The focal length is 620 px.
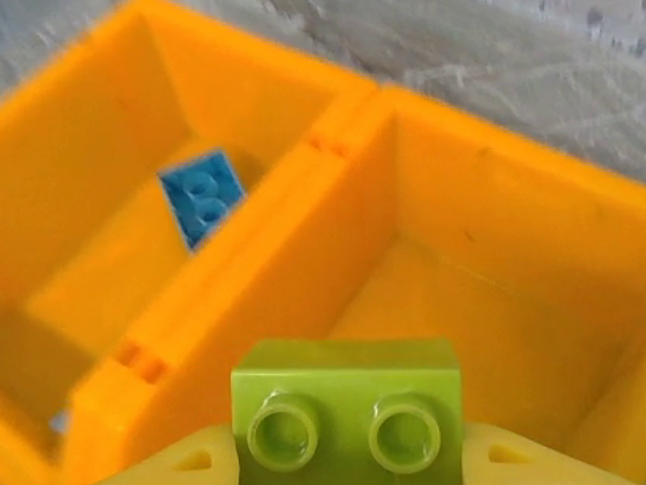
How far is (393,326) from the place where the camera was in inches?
9.73

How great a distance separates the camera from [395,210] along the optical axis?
0.249 meters

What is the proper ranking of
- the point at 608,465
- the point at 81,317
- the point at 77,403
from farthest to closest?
1. the point at 81,317
2. the point at 77,403
3. the point at 608,465

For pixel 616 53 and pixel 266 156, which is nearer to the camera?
pixel 266 156

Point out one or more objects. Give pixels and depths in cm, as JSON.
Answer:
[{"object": "divider", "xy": [229, 258], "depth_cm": 18.1}, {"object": "lime brick", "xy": [344, 433], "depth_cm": 7.9}]

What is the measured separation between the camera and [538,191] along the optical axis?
19.8 cm

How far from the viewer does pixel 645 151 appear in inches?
11.27

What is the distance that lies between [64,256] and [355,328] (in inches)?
5.31

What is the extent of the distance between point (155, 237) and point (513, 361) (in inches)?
6.43

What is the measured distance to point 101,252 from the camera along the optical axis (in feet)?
0.930

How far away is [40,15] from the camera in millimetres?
467

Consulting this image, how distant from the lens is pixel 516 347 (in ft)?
0.773

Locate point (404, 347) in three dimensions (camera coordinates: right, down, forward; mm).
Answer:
(12, 15, 89)

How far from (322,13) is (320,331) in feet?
0.702

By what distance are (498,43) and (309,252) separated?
0.675 feet

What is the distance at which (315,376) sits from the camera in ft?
0.258

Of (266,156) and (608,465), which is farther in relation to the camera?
(266,156)

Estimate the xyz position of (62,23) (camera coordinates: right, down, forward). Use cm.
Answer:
(-16.3, -13.8, 38.9)
